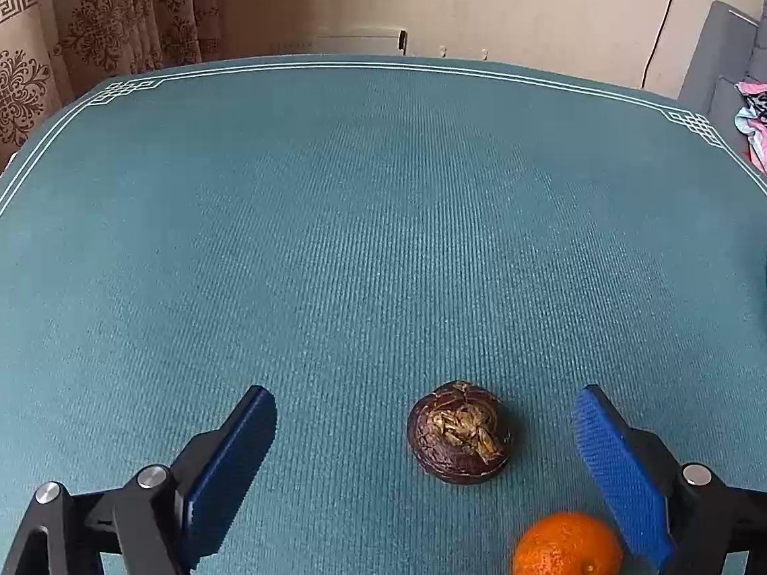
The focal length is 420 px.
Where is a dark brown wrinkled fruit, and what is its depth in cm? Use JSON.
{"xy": [460, 434], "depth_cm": 13.7}
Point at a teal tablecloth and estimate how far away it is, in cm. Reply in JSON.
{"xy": [324, 243], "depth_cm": 21.3}
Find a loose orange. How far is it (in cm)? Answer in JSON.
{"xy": [568, 559], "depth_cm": 10.5}
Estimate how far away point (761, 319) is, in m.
0.215
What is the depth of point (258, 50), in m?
1.115
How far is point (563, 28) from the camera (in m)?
1.141
